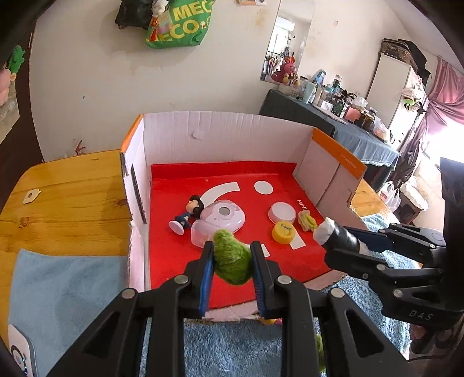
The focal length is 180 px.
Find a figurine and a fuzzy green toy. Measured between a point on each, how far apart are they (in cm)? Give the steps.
Figurine: at (195, 206), depth ≈ 21.4 cm
Fuzzy green toy: at (232, 257), depth ≈ 10.0 cm
Gap across the image ≈ 5.2 cm
Depth gap = 21.4 - 10.0 = 11.4 cm
Distance = √(gap across the image² + depth gap²) = √(5.2² + 11.4²) = 12.5 cm
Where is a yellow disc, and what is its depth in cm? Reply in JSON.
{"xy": [284, 232], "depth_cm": 21.6}
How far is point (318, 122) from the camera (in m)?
0.770
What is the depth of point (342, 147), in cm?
21.9
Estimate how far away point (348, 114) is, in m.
1.082
